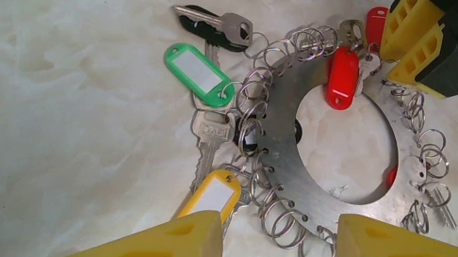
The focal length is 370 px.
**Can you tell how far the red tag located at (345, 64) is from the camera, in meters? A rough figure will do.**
0.27 m.

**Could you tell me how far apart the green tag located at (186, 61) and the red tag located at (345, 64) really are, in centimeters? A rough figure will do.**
11 cm.

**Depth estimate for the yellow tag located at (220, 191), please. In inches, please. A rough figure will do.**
8 in.

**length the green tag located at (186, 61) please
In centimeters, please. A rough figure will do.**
5 cm.

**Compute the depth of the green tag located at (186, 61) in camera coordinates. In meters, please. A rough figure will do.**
0.22 m.

